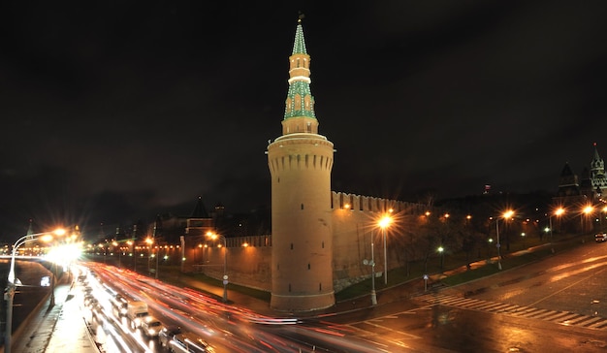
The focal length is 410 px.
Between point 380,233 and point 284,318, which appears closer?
point 284,318

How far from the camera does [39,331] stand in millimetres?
37656

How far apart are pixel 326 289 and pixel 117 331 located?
2082 centimetres

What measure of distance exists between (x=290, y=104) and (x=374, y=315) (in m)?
25.7

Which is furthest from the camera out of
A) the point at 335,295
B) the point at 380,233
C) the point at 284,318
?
the point at 380,233

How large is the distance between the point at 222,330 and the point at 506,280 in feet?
117

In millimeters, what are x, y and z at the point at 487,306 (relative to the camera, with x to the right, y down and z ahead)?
(17153, 12174, 37969)

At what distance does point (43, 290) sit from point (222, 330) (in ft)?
201

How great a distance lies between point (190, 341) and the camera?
23328mm

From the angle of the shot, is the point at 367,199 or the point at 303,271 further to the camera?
the point at 367,199

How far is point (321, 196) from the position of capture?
46031 millimetres

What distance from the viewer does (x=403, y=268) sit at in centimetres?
5981

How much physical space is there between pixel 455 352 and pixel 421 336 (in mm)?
4168

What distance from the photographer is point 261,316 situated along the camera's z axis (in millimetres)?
39344

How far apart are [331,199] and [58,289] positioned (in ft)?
195

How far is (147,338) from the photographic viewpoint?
2889 centimetres

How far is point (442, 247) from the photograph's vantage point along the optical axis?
5681 cm

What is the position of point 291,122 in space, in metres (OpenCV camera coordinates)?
(-1.43, -6.36, 48.09)

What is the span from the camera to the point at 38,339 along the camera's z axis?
34031 mm

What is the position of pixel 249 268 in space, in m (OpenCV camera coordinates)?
(-7.76, 13.21, 58.62)

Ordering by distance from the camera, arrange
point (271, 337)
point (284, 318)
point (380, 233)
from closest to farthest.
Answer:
point (271, 337)
point (284, 318)
point (380, 233)

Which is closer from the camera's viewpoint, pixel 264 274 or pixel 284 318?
pixel 284 318

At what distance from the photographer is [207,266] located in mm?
77188
